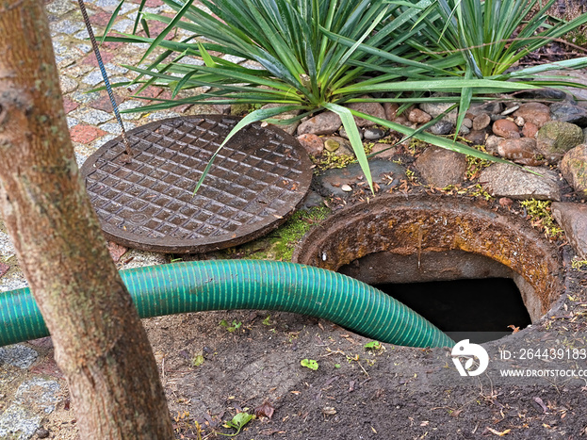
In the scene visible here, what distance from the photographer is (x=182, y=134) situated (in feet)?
11.9

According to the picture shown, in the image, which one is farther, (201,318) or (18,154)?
(201,318)

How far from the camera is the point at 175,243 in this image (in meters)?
2.92

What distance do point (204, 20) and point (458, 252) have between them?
1.88 m

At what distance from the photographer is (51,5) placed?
5077 mm

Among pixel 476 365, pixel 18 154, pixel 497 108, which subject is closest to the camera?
pixel 18 154

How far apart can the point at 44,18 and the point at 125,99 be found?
2840 millimetres

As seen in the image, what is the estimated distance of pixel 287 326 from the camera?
9.03 ft

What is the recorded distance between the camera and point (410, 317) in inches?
111

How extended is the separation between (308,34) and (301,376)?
1.65m

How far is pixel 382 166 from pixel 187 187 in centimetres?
102

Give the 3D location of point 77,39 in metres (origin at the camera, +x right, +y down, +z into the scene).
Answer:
(-1.56, -1.31, 4.68)

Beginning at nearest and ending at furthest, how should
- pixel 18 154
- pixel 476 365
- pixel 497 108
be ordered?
1. pixel 18 154
2. pixel 476 365
3. pixel 497 108

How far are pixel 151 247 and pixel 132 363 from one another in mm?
1400

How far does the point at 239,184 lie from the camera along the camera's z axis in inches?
129

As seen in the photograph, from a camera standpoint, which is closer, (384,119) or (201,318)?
(201,318)

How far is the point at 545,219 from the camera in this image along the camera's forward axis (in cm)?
314

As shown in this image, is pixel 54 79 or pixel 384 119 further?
pixel 384 119

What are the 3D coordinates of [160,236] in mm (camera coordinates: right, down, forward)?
(-610, 73, 2973)

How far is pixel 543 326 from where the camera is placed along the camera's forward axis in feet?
8.74

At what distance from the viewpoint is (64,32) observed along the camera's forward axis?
4.75 metres

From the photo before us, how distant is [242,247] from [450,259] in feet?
4.13

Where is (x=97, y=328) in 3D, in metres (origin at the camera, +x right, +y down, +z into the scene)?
(-0.45, 0.25, 1.50)
